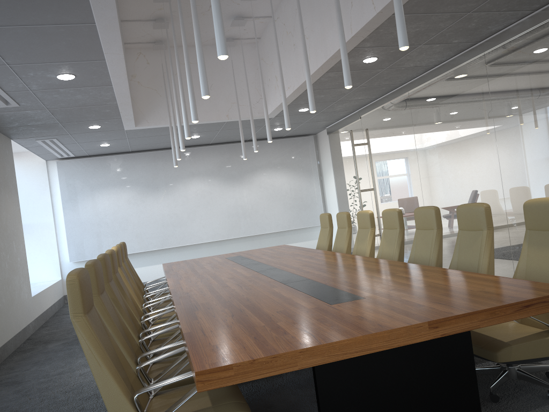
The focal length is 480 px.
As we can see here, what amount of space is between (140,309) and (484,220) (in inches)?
150

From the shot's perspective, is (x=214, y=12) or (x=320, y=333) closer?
(x=320, y=333)

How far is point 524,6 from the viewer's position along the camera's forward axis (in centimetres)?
540

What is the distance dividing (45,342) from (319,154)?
835 centimetres

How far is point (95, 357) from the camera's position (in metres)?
2.70

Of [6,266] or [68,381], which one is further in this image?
[6,266]

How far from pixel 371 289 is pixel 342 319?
851 millimetres

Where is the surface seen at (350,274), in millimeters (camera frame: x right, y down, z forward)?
(718, 647, 4467)

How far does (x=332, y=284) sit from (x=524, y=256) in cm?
161

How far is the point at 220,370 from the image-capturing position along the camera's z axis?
228 cm

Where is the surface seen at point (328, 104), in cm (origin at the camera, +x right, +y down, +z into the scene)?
(108, -201, 940)

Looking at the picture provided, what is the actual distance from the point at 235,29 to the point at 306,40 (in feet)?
7.56

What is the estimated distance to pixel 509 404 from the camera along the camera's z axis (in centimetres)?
339

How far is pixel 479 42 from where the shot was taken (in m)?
6.56

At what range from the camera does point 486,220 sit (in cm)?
438

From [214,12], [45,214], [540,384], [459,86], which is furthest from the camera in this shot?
[45,214]

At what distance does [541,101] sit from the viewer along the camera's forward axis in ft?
18.9

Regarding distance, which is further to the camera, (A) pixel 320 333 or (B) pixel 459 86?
(B) pixel 459 86

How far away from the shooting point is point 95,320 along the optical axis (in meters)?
2.94

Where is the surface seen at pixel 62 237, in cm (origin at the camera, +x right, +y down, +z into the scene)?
(-517, 77, 1160)

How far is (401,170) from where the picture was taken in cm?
908

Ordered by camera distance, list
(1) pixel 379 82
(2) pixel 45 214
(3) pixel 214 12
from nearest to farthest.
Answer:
(3) pixel 214 12 < (1) pixel 379 82 < (2) pixel 45 214

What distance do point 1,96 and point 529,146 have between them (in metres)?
6.89
